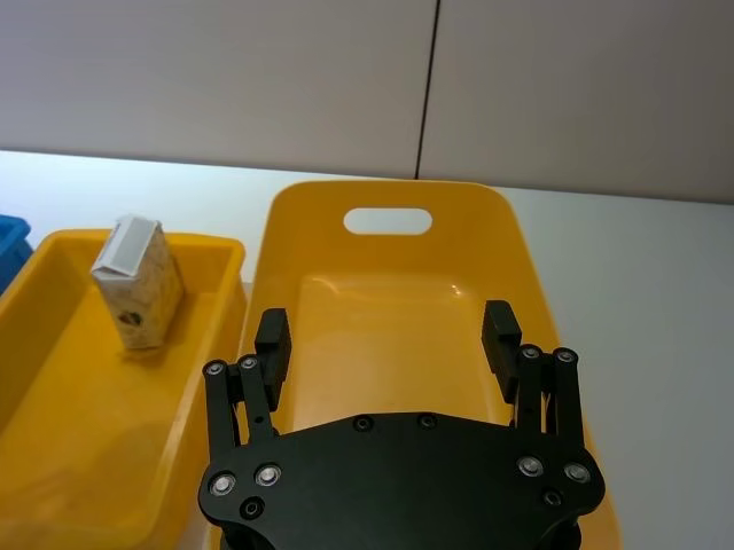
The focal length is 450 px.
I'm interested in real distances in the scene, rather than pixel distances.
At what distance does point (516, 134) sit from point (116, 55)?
463mm

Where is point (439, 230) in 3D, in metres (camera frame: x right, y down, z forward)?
(0.068, -0.041, 0.431)

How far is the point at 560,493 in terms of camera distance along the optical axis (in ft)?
0.328

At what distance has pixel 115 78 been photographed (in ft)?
1.694

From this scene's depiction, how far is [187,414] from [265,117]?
1.224 feet

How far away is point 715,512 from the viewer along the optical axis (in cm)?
33.4

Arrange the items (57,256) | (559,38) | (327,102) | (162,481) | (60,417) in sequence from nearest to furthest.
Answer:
(162,481), (60,417), (57,256), (559,38), (327,102)

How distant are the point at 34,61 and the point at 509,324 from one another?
0.608 meters

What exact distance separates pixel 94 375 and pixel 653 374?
0.494 metres

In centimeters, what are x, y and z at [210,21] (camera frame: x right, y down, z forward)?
(-16.2, -26.0, 45.9)

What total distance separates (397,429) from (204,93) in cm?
51.5

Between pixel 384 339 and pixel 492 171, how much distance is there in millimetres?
287

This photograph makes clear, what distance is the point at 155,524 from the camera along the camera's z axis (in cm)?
24.9

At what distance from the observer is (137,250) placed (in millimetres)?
336

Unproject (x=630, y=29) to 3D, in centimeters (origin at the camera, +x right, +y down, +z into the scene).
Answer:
(25.0, -23.5, 42.7)

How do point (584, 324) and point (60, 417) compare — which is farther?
point (584, 324)

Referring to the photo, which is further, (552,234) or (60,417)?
(552,234)

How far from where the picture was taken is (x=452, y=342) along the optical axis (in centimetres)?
42.3

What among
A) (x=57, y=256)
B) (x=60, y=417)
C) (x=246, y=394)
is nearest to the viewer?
(x=246, y=394)

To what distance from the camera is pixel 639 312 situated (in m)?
0.462

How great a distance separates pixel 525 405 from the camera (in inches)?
5.61

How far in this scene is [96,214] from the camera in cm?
51.2

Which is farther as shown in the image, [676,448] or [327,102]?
[327,102]
